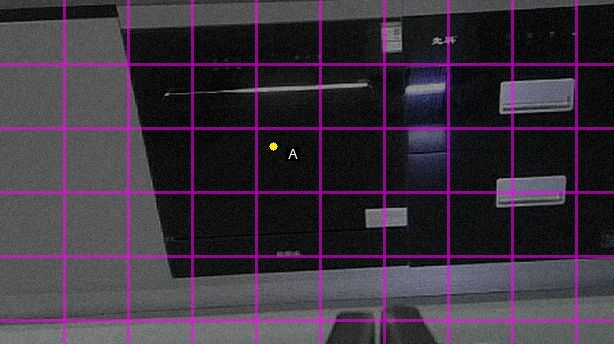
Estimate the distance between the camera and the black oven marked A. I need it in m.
Its depth is about 1.50 meters.
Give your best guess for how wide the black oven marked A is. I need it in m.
roughly 0.57 meters
